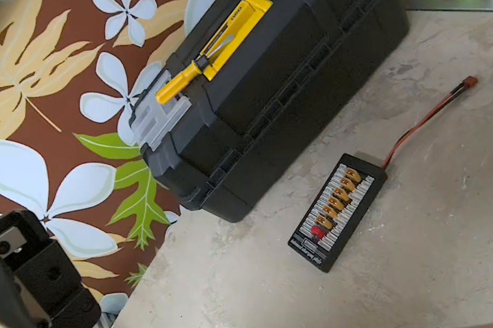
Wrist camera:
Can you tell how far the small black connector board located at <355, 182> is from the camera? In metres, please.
It's 0.476 m away.

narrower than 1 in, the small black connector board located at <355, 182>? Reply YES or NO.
NO.

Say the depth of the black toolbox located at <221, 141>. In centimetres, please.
Depth: 48.4 cm.

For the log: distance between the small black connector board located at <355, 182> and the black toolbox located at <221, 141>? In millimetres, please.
183 mm

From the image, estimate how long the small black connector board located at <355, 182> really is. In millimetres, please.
Looks like 141 mm.

